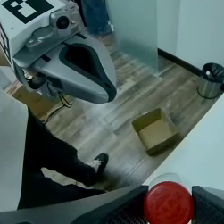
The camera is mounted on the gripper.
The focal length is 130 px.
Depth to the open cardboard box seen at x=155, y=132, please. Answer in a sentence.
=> In camera coordinates, the open cardboard box seen at x=155, y=132 has a depth of 1.13 m.
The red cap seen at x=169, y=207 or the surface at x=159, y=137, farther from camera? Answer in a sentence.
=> For the red cap seen at x=169, y=207 versus the surface at x=159, y=137, the deeper object is the surface at x=159, y=137.
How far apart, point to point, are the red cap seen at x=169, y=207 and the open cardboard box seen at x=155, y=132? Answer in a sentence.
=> The actual distance between the red cap seen at x=169, y=207 and the open cardboard box seen at x=155, y=132 is close to 1.11 m.
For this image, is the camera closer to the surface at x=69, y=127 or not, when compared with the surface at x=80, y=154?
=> No
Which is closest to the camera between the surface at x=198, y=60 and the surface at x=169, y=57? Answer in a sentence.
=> Checking the surface at x=198, y=60 against the surface at x=169, y=57, the one with less depth is the surface at x=198, y=60.
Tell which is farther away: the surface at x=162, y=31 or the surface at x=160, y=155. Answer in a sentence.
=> As for the surface at x=162, y=31 and the surface at x=160, y=155, the farther away is the surface at x=162, y=31.
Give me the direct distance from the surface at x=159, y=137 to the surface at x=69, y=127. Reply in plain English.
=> Straight-line distance, the surface at x=159, y=137 to the surface at x=69, y=127: 0.92 m.
